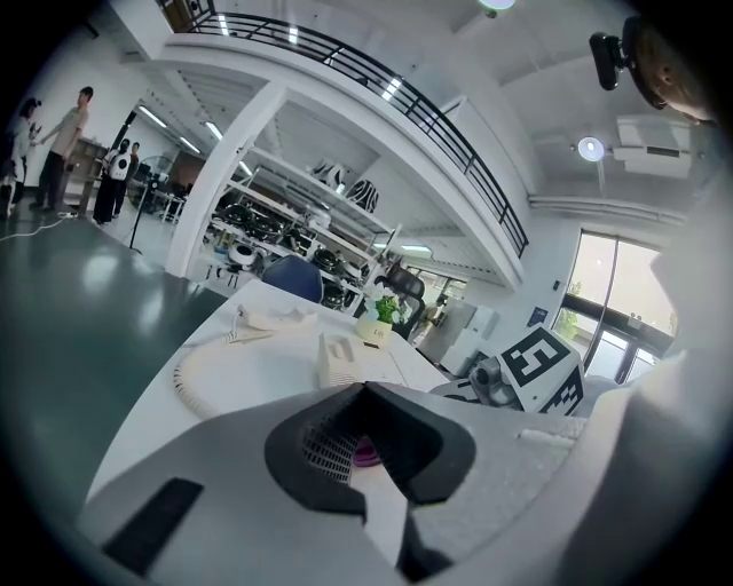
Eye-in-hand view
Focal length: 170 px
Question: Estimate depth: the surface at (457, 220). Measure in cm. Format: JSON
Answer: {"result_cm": 233}

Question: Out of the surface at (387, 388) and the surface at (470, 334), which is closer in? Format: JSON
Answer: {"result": "surface at (387, 388)"}

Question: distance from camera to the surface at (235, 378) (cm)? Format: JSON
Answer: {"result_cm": 18}

